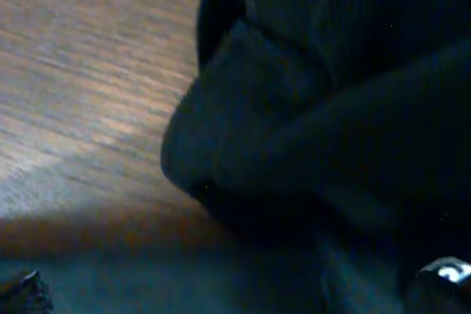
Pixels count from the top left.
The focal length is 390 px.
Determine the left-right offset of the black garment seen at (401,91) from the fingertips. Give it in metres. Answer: right by 0.028
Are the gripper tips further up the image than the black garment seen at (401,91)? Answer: no
